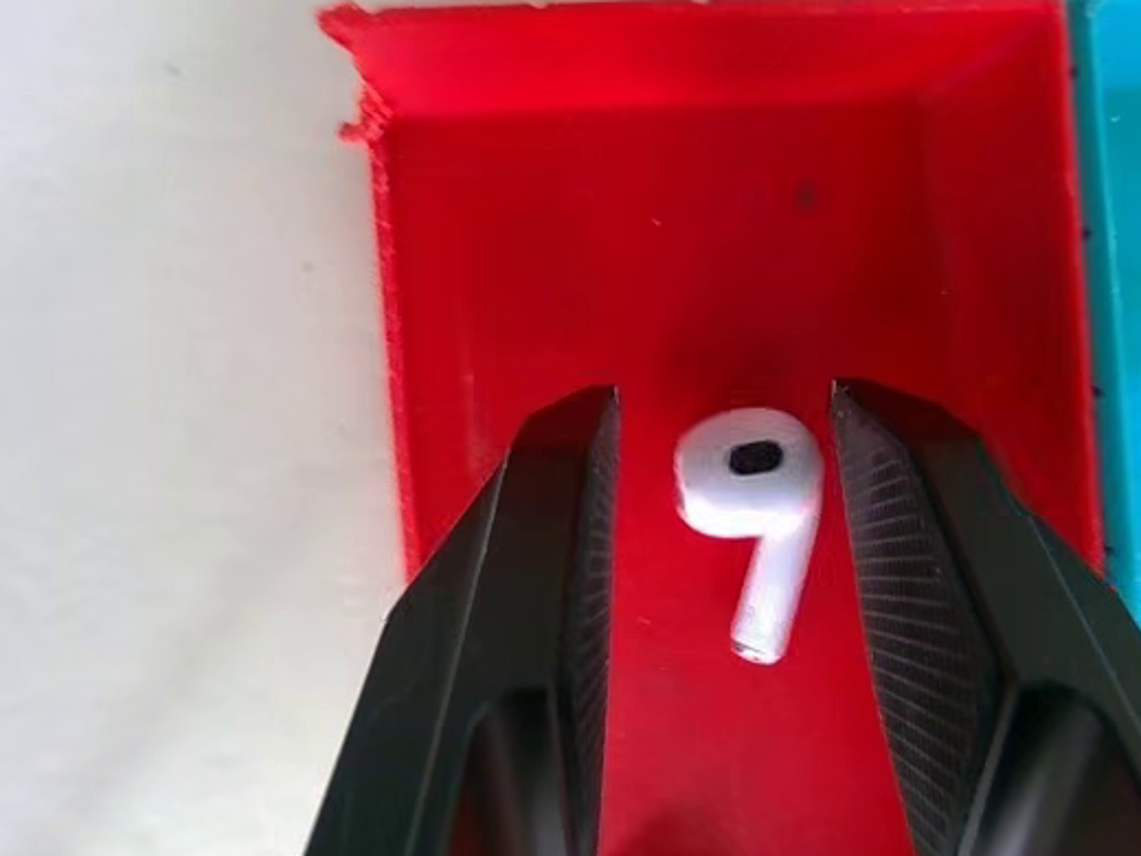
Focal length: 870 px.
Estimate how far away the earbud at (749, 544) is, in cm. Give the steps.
True size ≈ 3.2 cm
Edge pixels: (749, 409), (749, 659)
Size in the image = 659 − 409 = 250 px
Distance = focal length × true size / size in the image = 870 × 3.2 / 250 = 11.1 cm
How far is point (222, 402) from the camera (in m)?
0.121
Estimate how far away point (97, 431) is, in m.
0.120
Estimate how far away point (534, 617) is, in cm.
6.1
